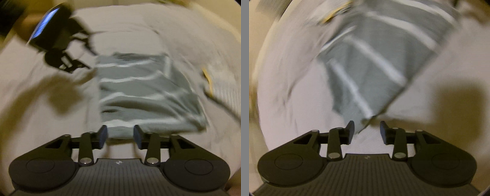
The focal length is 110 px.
Question: 9.8 in — is the pale bed cover at (x=294, y=90) closer than that to the camera? Return JSON.
Answer: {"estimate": false}

Question: The spot at (x=384, y=92): how much farther than the spot at (x=446, y=93) in inches? Return JSON.
Answer: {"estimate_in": 2.2}

Question: Give the depth of the spot at (x=282, y=35) relative to the camera. [inches] Return JSON.
Answer: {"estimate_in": 20.3}

Question: How far is the spot at (x=293, y=51) from where the picture was taken in inches? Return JSON.
Answer: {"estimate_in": 14.2}

